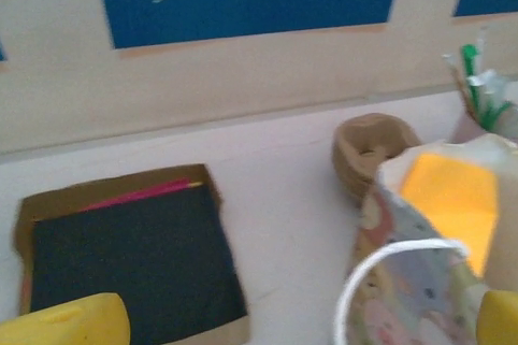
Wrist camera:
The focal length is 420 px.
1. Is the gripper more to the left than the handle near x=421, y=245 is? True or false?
true
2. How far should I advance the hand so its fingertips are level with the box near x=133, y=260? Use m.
~0.297 m
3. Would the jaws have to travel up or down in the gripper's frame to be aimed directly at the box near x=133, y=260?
down
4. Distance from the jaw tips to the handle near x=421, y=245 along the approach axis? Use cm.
~9.6 cm
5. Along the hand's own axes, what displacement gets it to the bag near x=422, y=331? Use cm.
right by 7.2 cm / down by 12.5 cm / forward by 10.7 cm
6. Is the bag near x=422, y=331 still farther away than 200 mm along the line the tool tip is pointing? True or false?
false
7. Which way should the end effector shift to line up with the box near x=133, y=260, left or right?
left
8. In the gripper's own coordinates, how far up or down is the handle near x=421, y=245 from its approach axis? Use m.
down by 0.054 m
